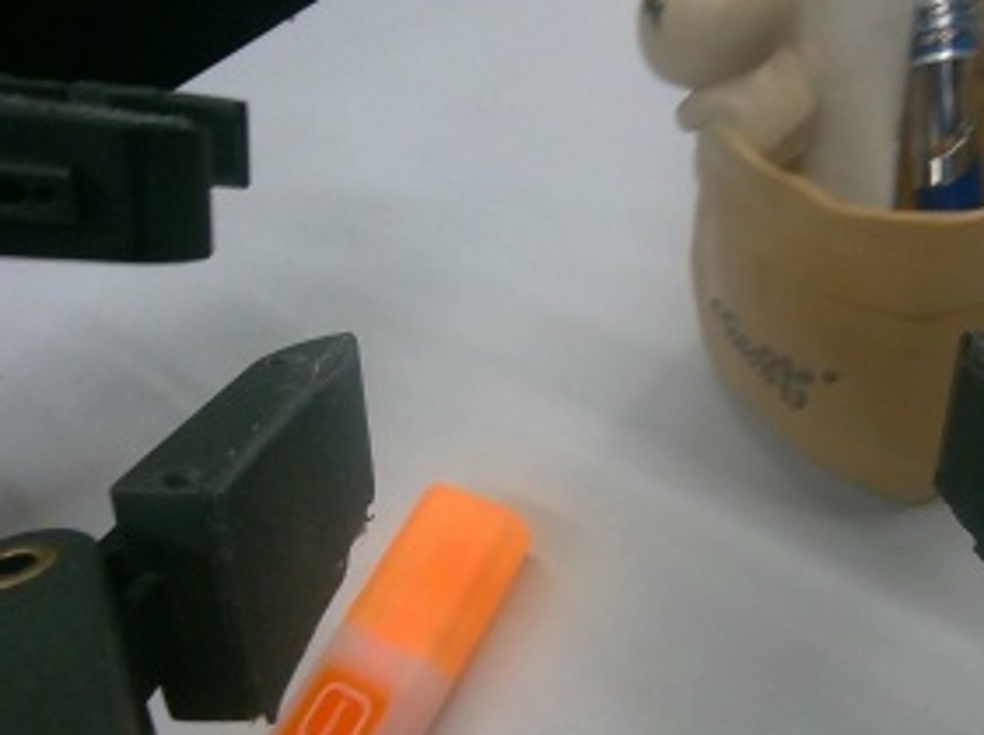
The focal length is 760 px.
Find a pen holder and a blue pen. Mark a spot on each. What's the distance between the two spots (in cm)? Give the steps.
Pen holder: at (845, 288), depth ≈ 12.2 cm
Blue pen: at (943, 33), depth ≈ 13.9 cm
Difference across the image ≈ 5.4 cm
Depth difference = 13.9 - 12.2 = 1.7 cm
Distance = √(difference across the image² + depth difference²) = √(5.4² + 1.7²) = 5.7 cm
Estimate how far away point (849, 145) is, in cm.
14.3
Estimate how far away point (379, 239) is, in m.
0.273
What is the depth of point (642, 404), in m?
0.197
